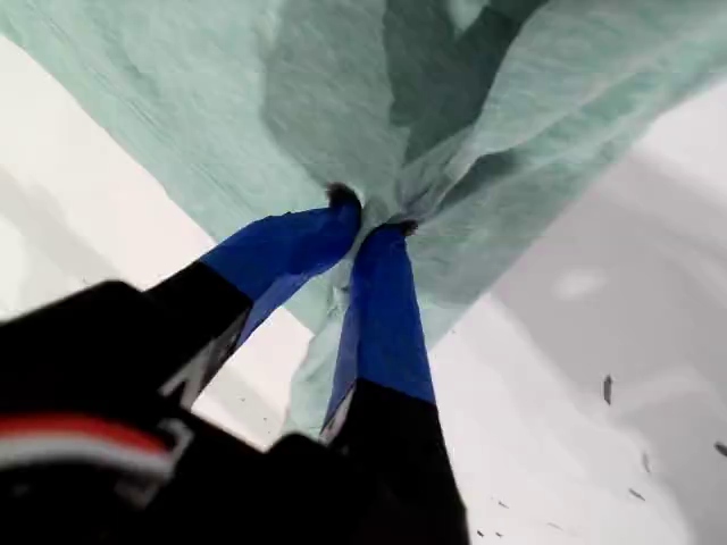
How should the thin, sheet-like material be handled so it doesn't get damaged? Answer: Pinch a fold of it gently and lift slowly so it doesn't tear.
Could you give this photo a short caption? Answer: Gripper pinching pale green cloth
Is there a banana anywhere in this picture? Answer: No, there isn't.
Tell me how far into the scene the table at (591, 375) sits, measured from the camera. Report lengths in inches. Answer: 8.3
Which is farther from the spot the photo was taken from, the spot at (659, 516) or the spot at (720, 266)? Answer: spot at (659, 516)
